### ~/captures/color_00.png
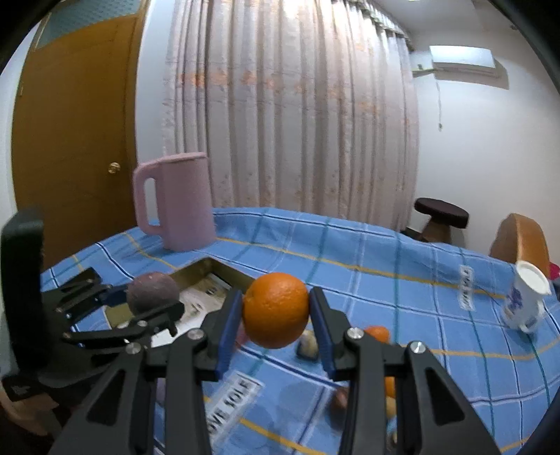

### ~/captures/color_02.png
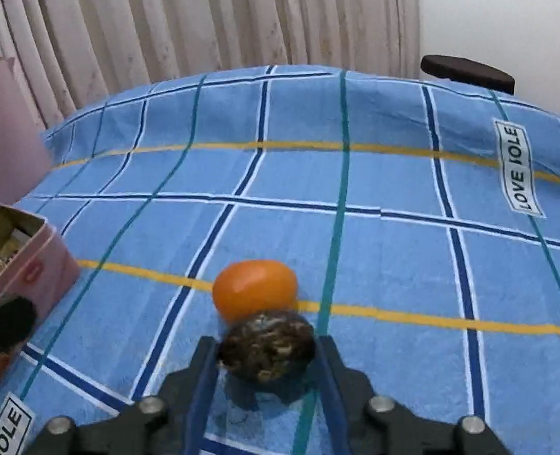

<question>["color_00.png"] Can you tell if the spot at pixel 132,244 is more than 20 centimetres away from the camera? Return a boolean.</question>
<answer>True</answer>
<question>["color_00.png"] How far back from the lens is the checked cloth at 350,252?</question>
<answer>40.0 centimetres.</answer>
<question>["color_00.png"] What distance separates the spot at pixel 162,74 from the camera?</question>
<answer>70.8 centimetres.</answer>
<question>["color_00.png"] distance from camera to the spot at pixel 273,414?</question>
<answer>15.4 centimetres.</answer>
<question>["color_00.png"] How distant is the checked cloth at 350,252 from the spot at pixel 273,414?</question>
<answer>32.1 centimetres.</answer>
